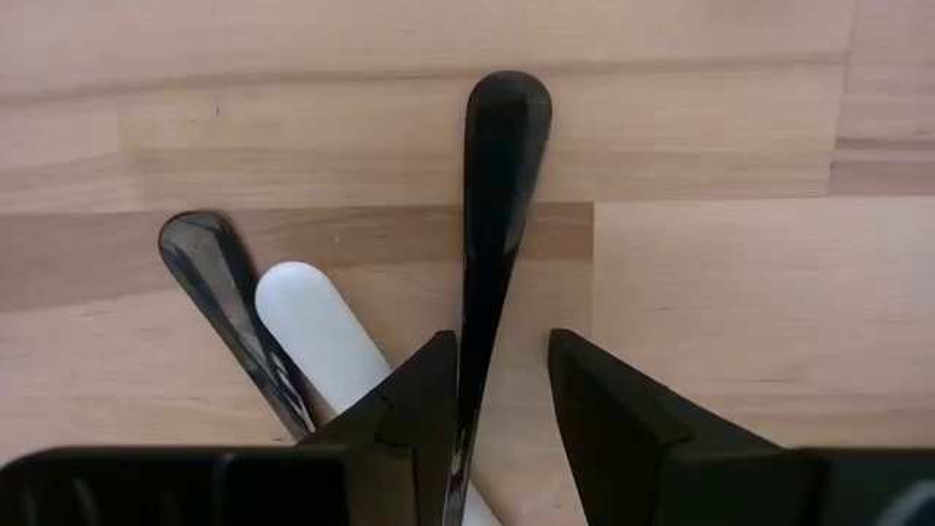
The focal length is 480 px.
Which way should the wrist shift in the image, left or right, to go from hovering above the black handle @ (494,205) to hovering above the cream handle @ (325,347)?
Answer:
left
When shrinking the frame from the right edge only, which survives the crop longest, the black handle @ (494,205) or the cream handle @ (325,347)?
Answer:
the cream handle
